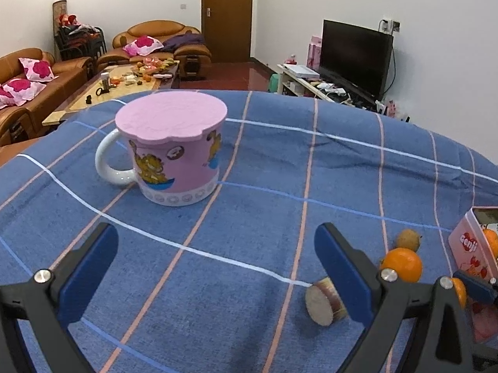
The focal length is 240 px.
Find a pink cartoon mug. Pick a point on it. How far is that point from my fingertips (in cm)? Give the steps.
Where the fingertips would meet: at (214, 219), depth ~ 13.1 cm
Pink cartoon mug: at (171, 131), depth ~ 17.9 cm
Ahead = object depth - fingertip depth = 17.9 - 13.1 = 4.8 cm
Right of the fingertips ~ -3.3 cm
Down from the fingertips ~ -5.5 cm
Total distance = sqrt(ahead**2 + right**2 + down**2) = sqrt(4.8**2 + (-3.3)**2 + (-5.5)**2) = 8.0 cm
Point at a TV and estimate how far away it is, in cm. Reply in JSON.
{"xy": [355, 58], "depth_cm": 137.3}
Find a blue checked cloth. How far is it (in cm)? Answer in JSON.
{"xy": [197, 308], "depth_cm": 13.5}
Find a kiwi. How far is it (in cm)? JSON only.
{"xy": [409, 240], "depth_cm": 15.1}
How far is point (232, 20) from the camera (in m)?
3.648
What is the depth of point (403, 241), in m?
0.155
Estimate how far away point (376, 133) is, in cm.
24.4
